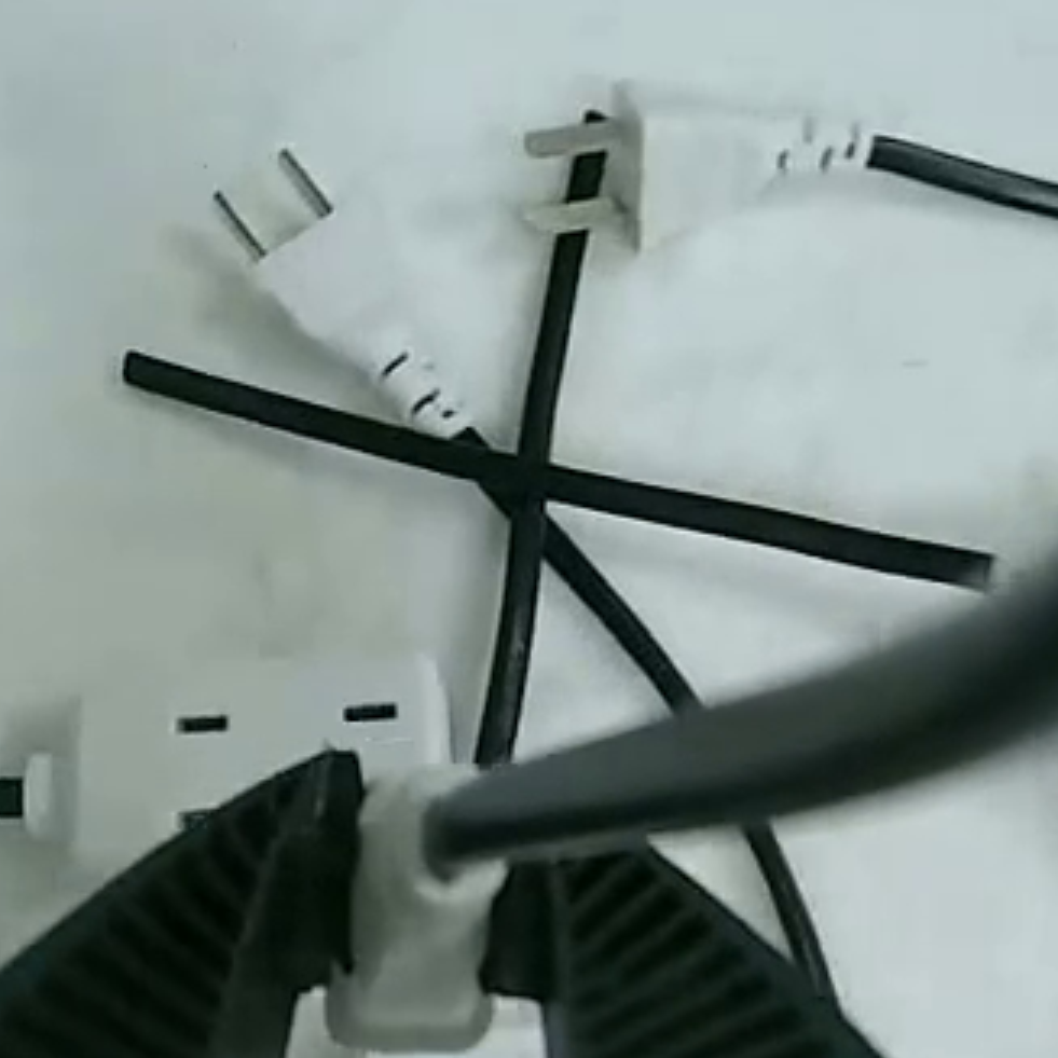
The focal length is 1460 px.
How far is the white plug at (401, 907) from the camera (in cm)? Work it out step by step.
Real size ≈ 1.2 cm
Opposite edges: (352, 903), (487, 916)
Size in pixels = √((487 − 352)² + (916 − 903)²) = 136 px
Depth = focal length × real size / size in pixels = 1460 × 1.2 / 136 = 12.9 cm
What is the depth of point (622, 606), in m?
0.205
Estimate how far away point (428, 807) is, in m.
0.119
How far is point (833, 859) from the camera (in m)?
0.198
